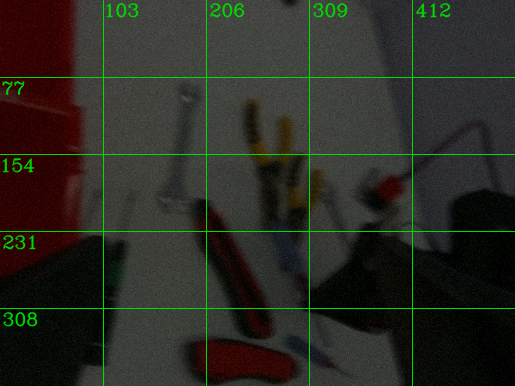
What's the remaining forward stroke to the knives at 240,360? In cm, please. 5.8
